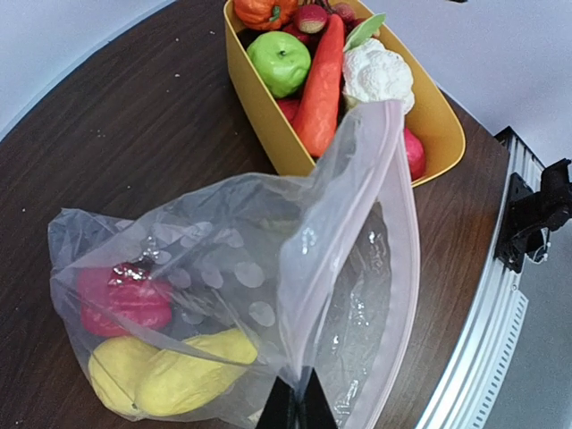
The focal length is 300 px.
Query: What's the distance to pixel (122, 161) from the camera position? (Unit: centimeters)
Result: ~32.3 centimeters
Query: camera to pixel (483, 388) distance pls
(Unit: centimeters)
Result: ~33.8 centimeters
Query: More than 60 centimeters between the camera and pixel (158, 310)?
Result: Nope
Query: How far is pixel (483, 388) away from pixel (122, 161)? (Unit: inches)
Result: ~23.1 inches
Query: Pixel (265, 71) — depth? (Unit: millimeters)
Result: ~278 millimeters
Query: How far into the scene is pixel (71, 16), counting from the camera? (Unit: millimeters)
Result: ~294 millimeters
